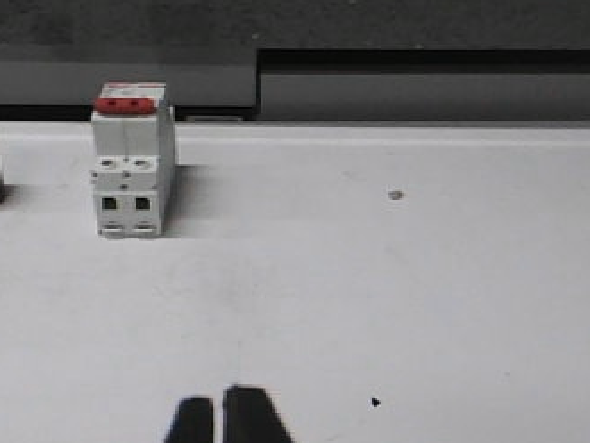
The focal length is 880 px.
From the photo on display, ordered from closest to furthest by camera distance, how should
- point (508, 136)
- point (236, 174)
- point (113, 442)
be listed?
point (113, 442) < point (236, 174) < point (508, 136)

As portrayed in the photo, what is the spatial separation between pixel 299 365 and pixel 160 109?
15.8 centimetres

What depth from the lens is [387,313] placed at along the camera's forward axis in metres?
0.43

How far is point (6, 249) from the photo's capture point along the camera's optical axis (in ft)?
1.52

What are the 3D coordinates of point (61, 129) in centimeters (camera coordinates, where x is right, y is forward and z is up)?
(-15.6, 57.7, 6.2)

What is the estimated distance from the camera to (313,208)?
1.652 feet

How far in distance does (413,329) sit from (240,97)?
0.23m

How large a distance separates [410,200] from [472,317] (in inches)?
4.09

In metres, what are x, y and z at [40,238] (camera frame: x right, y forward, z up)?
(-0.140, 0.475, -0.009)

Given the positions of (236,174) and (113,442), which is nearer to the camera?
(113,442)

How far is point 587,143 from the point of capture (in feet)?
1.86

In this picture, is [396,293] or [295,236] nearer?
[396,293]

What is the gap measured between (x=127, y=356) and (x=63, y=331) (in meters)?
0.04

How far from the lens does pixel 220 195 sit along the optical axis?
513mm

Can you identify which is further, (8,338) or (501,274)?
(501,274)

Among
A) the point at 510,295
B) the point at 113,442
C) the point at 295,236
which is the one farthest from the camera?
the point at 295,236

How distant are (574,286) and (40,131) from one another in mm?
344

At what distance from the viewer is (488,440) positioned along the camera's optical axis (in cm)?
36.0

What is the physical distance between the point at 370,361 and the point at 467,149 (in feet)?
0.68

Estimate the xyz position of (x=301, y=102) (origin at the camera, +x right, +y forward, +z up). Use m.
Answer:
(0.004, 0.591, 0.080)

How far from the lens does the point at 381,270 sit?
45.5 centimetres

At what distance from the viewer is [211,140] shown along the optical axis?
1.860 ft

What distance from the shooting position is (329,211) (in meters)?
0.50
